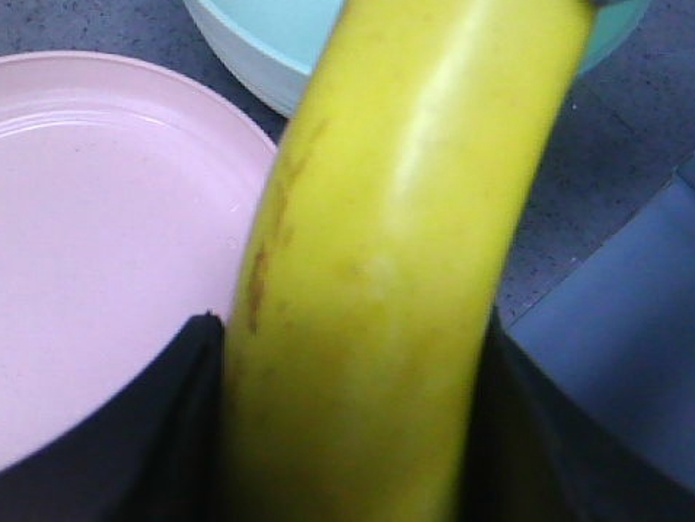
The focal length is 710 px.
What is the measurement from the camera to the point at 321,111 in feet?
0.335

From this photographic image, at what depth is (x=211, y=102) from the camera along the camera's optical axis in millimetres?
302

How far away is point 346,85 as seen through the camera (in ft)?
0.329

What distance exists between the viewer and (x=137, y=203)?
0.991 feet

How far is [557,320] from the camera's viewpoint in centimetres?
30.9

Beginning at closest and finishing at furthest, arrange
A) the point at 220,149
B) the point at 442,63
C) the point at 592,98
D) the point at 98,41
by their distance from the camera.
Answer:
1. the point at 442,63
2. the point at 220,149
3. the point at 98,41
4. the point at 592,98

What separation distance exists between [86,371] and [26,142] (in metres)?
0.103

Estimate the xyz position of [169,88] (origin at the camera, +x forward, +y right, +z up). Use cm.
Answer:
(30.4, -7.6, 7.4)

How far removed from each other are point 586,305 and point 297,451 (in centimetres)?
24.1

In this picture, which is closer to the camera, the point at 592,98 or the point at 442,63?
the point at 442,63

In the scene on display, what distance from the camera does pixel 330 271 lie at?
97 mm

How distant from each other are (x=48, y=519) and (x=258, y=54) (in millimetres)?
183

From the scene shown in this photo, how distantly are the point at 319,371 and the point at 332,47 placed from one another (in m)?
0.048

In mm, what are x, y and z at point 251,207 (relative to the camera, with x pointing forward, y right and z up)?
(302, -41, 23)

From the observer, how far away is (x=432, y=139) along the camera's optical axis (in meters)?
0.096

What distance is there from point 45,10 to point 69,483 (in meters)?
0.320

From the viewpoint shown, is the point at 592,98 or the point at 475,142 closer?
the point at 475,142

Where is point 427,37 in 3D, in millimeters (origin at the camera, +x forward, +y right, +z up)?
(97, 11, 31)

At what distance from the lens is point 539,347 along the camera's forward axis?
0.304 m

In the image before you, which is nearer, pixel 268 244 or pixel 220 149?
pixel 268 244

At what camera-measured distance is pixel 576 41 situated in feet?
0.342

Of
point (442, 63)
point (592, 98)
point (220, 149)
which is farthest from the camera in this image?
point (592, 98)
